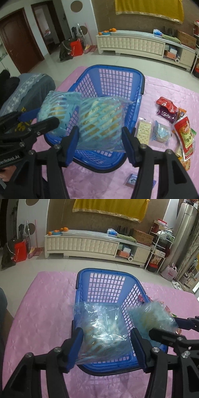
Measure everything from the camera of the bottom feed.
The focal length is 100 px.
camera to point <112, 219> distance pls around 1.28 meters
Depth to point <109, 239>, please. around 1.26 meters
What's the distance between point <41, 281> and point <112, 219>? around 1.54 meters
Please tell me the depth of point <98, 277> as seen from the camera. around 0.29 meters
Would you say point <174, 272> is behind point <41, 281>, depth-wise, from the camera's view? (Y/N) Y
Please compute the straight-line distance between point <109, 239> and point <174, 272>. around 1.23 meters
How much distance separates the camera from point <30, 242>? around 1.28 meters
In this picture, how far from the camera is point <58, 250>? around 1.30 meters
